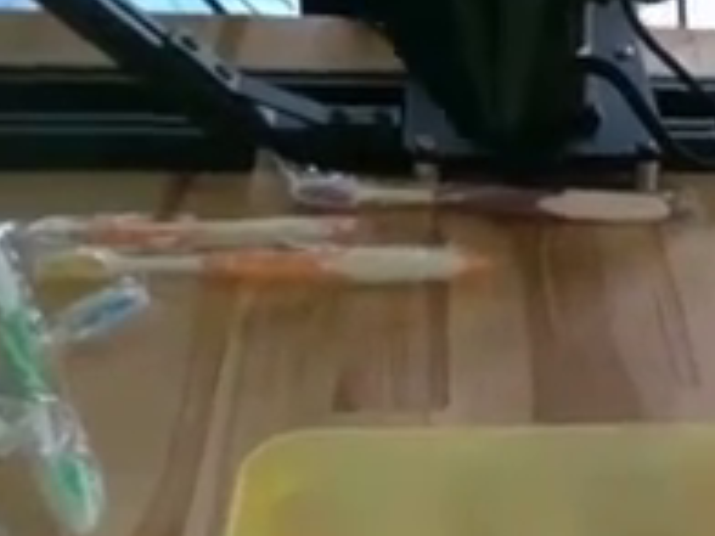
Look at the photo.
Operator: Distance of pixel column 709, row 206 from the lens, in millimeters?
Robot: 566 mm.
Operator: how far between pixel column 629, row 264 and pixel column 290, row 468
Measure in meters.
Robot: 0.233 m.
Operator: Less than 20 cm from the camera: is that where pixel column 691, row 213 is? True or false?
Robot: False.
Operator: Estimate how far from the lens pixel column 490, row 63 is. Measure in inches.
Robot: 12.8 in.
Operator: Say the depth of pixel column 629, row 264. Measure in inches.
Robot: 20.9 in.
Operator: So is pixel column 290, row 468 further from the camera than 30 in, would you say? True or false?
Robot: False.
